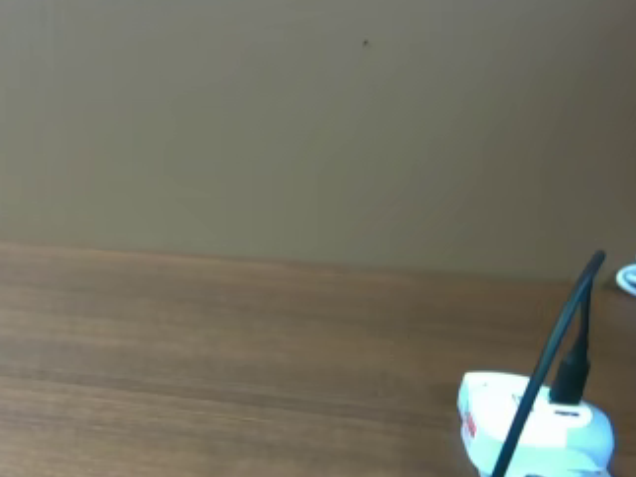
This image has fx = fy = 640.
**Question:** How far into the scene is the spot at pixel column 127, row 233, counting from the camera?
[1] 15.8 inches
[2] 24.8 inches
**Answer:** 2

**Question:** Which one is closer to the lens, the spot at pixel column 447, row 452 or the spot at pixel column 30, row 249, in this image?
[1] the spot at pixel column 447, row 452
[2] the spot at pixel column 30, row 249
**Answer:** 1

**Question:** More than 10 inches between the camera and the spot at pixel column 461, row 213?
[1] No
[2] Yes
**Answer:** 2

